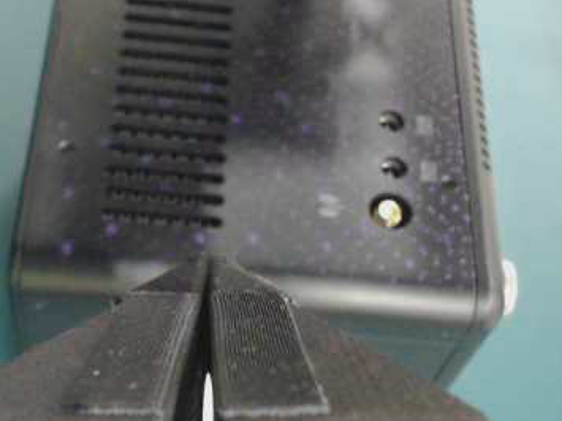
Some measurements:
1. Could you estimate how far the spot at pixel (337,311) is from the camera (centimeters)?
23.8
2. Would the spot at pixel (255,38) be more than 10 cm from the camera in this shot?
Yep
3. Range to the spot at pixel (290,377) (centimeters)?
9.9
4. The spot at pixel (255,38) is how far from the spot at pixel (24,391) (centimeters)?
18.7
